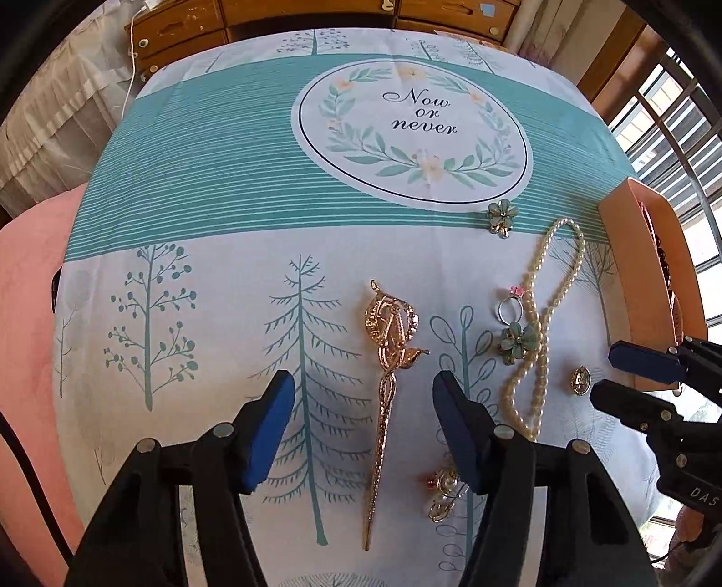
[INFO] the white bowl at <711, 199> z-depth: White bowl not found
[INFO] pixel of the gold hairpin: <387, 393>
